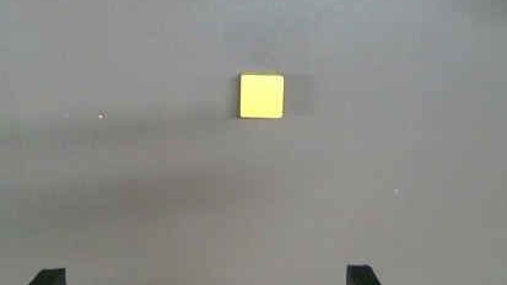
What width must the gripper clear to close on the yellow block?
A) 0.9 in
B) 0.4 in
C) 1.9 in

C) 1.9 in

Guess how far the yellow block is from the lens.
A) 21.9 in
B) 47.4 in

A) 21.9 in

